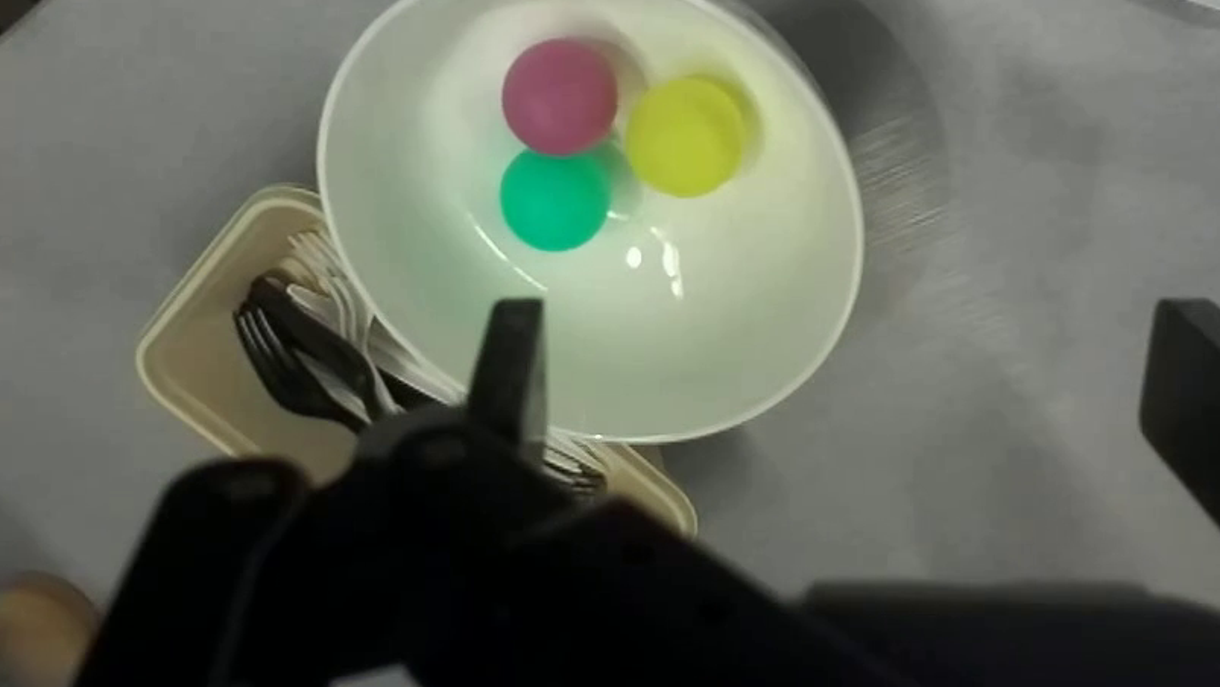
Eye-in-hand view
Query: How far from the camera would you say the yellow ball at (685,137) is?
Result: Approx. 0.36 m.
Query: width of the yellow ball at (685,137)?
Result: Approx. 0.04 m.
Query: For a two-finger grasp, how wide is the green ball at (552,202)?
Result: Approx. 0.04 m.
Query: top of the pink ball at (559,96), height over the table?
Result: Approx. 0.04 m.
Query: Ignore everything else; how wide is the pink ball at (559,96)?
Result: Approx. 0.04 m.
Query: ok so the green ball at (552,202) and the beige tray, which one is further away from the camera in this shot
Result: The beige tray.
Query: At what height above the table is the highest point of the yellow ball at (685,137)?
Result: Approx. 0.04 m.
